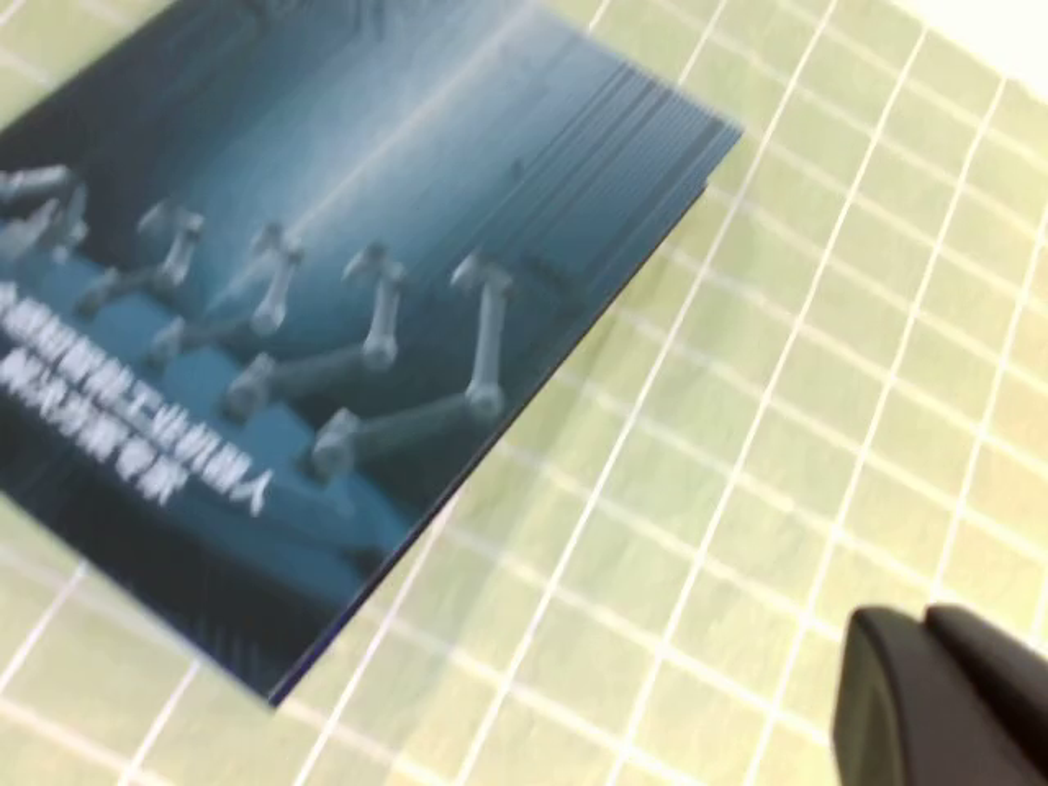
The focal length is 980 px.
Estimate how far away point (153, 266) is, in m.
0.354
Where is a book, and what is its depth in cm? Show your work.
Location: (310, 297)
Edge pixels: (81, 73), (509, 426)
Apparent span = sqrt((509 - 81)^2 + (426 - 73)^2) = 555 px
Real span: about 21.1 cm
Distance from the camera = focal length * real span / apparent span = 980 * 21.1 / 555 = 37.3 cm
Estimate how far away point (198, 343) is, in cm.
34.8
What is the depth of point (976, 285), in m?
0.473
